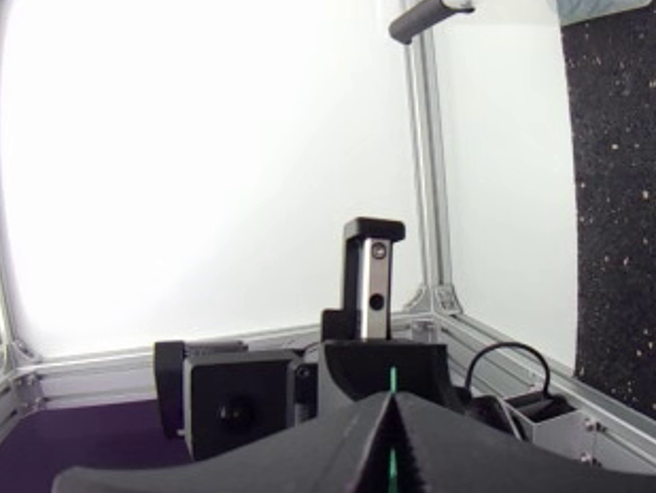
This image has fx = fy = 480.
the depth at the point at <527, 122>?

51.1 centimeters.

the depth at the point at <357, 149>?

78.1 centimeters.

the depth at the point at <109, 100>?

70.5 centimeters.

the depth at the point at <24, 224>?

69.9 centimeters.

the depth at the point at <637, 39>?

30.2 centimeters.

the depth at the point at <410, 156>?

79.6 centimeters.

